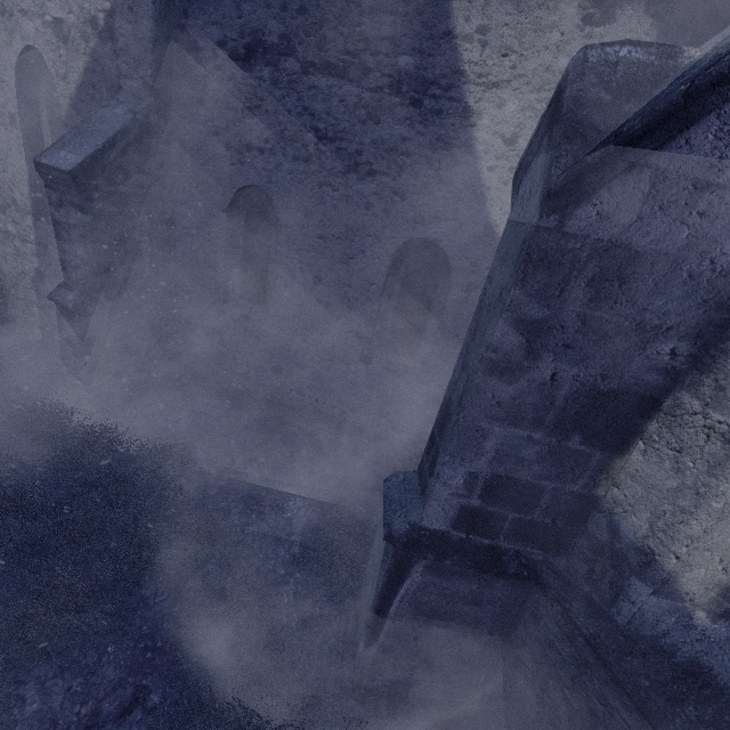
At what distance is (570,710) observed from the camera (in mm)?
2553

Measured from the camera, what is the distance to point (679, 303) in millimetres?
1921

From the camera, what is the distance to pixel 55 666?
3467 millimetres

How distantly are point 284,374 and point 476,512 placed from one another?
4.86m

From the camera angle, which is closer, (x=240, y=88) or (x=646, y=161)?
(x=646, y=161)

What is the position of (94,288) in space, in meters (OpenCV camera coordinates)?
(-4.15, -1.18, 5.59)

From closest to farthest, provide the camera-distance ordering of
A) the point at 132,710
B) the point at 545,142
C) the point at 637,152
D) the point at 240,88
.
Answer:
1. the point at 637,152
2. the point at 545,142
3. the point at 132,710
4. the point at 240,88

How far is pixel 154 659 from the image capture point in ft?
12.0

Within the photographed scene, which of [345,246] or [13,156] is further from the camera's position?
[13,156]

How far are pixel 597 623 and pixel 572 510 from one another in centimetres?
72

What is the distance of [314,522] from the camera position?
217 inches

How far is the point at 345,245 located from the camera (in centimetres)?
559

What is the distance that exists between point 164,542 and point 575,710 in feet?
14.3

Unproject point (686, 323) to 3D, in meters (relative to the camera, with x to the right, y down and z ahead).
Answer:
(1.73, -0.22, 1.96)

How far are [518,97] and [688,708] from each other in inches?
217

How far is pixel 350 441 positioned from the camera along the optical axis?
272 inches

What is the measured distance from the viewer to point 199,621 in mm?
3943

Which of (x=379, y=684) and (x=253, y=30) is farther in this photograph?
(x=253, y=30)

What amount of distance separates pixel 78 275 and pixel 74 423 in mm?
2322

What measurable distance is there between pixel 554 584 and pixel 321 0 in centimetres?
676

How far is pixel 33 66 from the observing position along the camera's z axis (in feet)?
20.2

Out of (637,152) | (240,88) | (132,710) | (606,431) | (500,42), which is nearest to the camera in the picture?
(637,152)

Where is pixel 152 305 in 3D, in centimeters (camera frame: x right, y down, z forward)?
(-391, -110, 671)
